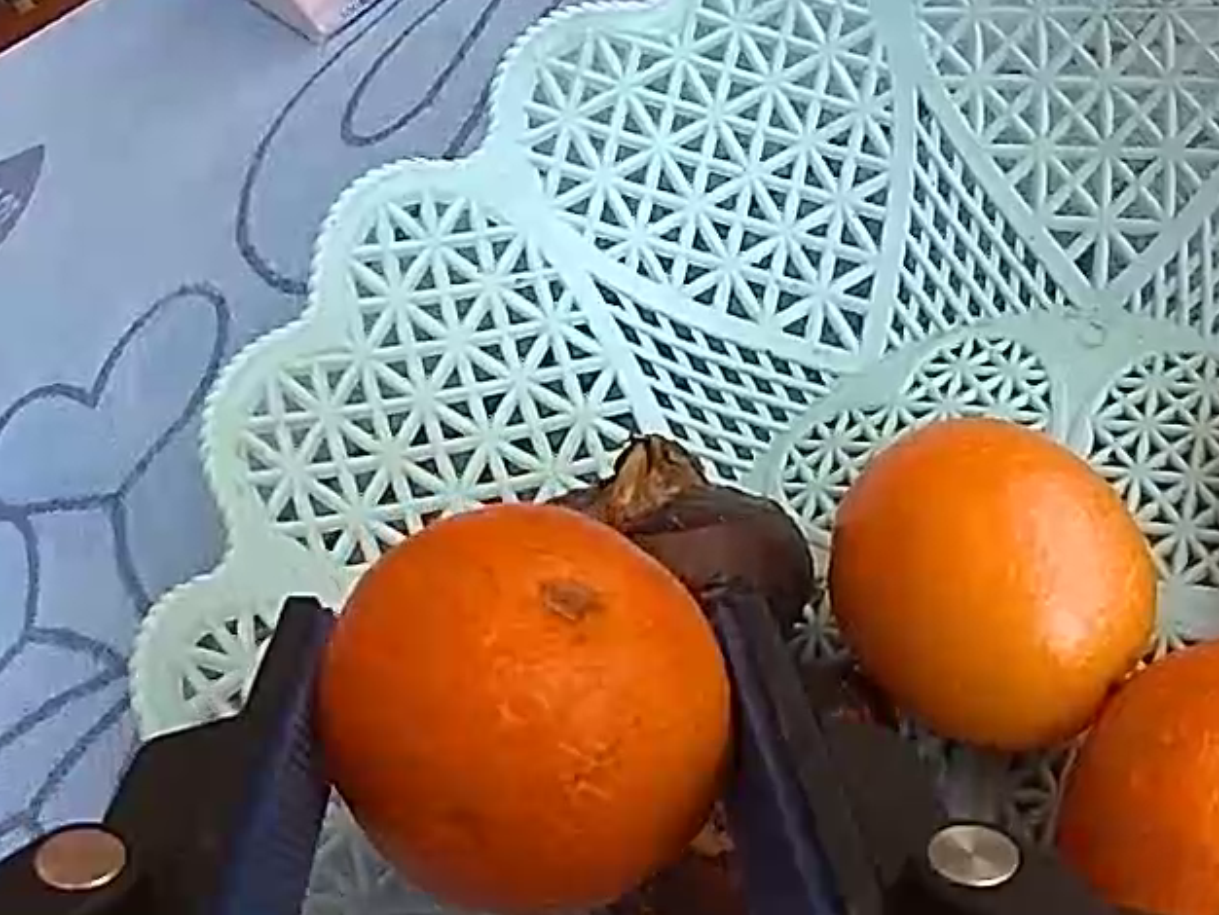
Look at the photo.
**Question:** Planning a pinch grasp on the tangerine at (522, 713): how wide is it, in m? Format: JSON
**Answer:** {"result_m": 0.036}

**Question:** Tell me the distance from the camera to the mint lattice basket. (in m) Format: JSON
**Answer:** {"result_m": 0.185}

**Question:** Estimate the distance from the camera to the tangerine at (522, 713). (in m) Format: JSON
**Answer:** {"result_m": 0.094}

